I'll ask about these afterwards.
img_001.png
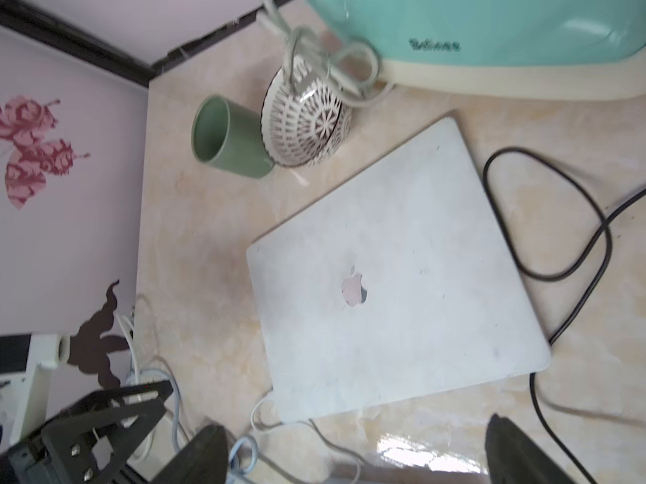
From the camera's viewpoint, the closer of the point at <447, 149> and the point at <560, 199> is the point at <560, 199>.
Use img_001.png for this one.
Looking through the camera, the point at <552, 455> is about 233 mm away.
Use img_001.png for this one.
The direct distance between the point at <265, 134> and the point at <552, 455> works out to 392 mm.
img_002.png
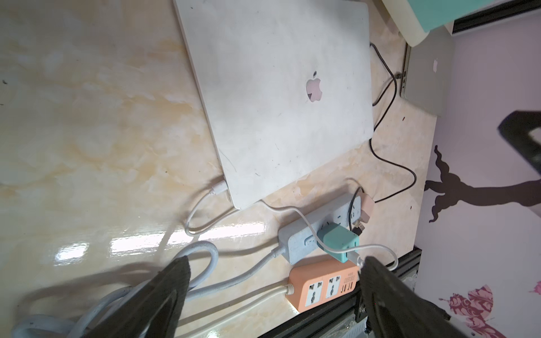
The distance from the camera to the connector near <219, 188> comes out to 205 mm.
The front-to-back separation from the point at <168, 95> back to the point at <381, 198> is 273 mm.
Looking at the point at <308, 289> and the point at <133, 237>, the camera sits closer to the point at <133, 237>.
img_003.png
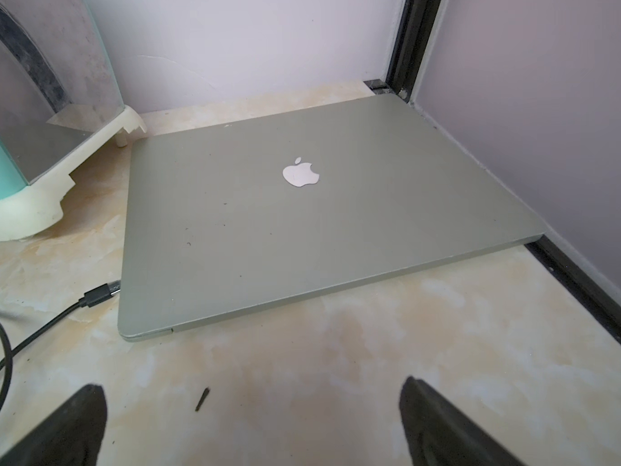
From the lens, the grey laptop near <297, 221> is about 259 mm away.
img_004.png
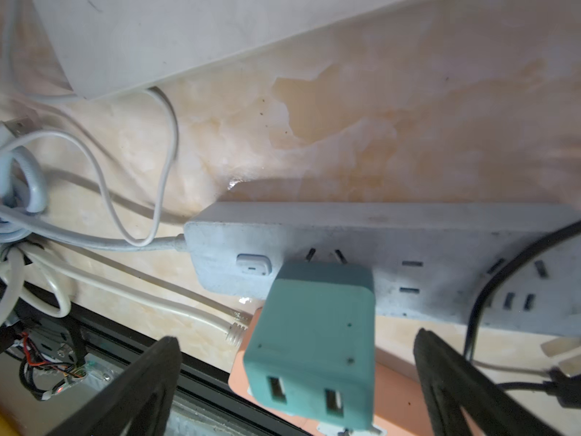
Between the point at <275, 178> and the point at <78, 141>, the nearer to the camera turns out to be the point at <275, 178>.
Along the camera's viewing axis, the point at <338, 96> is 107 mm out.
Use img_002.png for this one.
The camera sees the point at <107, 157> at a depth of 156 mm.
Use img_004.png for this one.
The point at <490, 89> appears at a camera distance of 91 mm.
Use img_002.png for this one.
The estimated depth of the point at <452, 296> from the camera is 624 mm.
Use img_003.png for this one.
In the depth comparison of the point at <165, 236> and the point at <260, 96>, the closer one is the point at <165, 236>.
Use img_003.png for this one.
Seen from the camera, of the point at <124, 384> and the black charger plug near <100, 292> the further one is the black charger plug near <100, 292>.
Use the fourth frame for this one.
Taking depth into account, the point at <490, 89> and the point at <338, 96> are 58 mm apart.
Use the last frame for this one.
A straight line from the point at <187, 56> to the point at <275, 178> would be 63 mm long.
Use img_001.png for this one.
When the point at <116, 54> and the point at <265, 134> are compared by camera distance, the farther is the point at <116, 54>.
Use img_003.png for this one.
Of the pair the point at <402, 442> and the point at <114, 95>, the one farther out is the point at <114, 95>.
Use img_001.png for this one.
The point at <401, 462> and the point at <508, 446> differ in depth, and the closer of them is the point at <508, 446>.
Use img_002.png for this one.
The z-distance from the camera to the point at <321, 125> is 277 mm.
